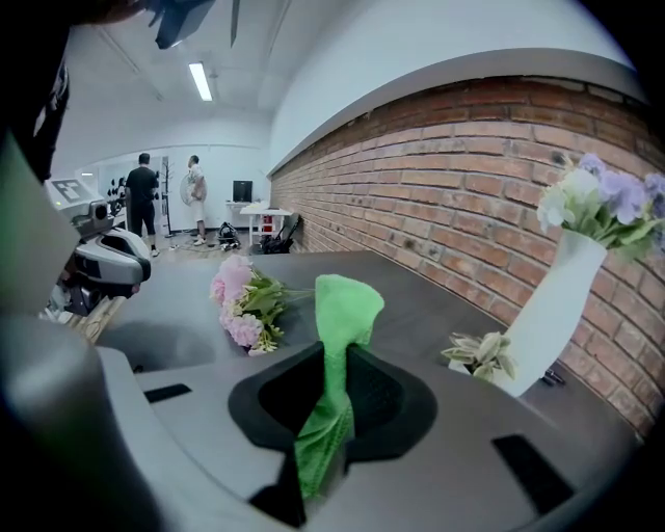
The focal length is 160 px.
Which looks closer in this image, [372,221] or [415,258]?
[415,258]

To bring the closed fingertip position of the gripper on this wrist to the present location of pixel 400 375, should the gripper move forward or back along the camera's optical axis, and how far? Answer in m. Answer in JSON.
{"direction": "back", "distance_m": 0.045}

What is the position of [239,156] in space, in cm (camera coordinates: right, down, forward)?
(-228.6, -264.4, 293.3)

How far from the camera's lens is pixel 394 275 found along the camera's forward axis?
18.75 inches

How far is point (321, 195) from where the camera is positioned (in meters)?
1.130

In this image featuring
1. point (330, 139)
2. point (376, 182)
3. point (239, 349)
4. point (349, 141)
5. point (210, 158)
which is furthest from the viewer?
point (210, 158)

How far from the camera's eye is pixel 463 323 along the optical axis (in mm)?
281

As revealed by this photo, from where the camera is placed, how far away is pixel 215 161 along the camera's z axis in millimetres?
2731

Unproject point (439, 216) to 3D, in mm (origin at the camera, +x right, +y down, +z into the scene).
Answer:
(327, -161, 434)

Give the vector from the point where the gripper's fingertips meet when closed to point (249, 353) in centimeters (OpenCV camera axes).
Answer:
(-9.1, 4.6, 4.6)

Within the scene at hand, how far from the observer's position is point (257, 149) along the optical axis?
3049 millimetres

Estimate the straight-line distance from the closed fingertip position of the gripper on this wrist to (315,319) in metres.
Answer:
0.157

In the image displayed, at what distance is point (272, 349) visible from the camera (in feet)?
0.532

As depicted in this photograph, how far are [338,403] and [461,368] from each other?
0.158m

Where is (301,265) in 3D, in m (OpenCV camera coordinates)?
(-0.099, -0.006, 0.454)

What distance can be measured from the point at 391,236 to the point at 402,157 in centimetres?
32.2

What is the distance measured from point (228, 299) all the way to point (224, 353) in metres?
0.073

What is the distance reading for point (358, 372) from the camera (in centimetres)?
8.4

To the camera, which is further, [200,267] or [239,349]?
[200,267]

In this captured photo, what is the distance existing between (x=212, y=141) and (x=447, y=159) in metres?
4.635

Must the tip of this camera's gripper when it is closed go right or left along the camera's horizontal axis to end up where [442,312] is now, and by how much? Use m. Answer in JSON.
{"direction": "right", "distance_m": 0.253}

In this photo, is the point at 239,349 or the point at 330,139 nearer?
the point at 239,349

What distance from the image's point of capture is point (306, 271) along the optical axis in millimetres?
422

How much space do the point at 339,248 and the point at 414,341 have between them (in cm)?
77.5

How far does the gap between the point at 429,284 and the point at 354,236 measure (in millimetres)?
468

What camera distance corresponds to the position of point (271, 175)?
10.383ft

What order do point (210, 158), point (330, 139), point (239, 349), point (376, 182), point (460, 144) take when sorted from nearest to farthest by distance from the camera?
point (239, 349) < point (460, 144) < point (376, 182) < point (330, 139) < point (210, 158)
